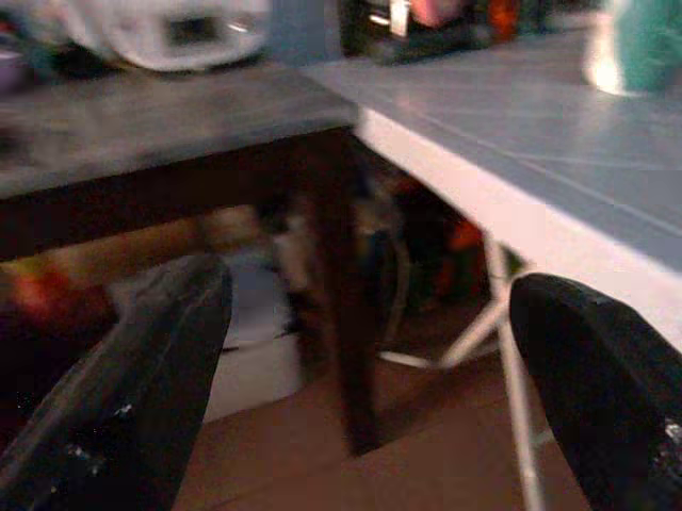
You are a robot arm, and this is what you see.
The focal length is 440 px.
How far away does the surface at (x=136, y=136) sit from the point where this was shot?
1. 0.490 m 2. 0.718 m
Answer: 1
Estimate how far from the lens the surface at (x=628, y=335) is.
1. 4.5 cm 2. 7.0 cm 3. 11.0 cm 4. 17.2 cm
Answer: 2
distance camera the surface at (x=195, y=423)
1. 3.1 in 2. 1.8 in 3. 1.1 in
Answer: 1
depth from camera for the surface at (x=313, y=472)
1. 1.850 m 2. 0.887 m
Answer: 2
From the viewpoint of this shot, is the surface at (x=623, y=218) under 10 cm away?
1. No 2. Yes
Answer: 1
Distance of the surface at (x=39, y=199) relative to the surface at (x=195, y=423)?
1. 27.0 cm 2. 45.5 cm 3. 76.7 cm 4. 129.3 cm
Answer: 2
